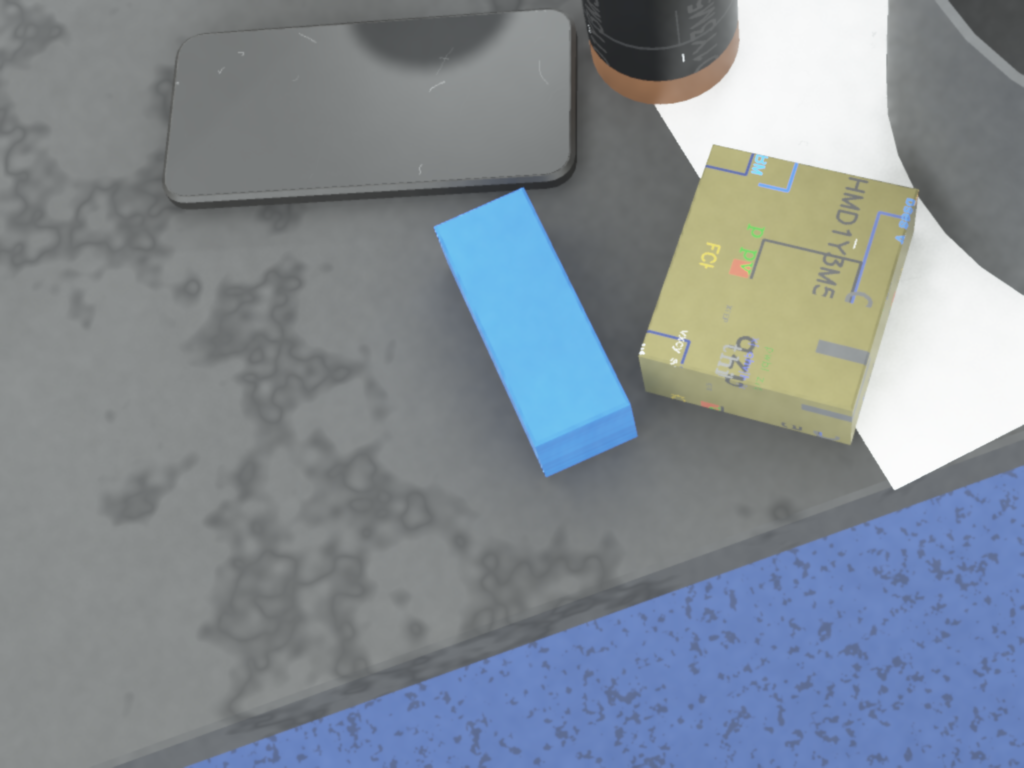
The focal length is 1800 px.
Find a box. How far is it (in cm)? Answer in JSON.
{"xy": [779, 292], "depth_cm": 56.5}
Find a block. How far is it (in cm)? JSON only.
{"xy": [536, 332], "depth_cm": 57.3}
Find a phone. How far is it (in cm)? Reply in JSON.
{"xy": [373, 110], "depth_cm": 64.1}
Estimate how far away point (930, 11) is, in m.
0.51
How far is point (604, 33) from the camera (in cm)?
60.7
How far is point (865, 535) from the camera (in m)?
1.40
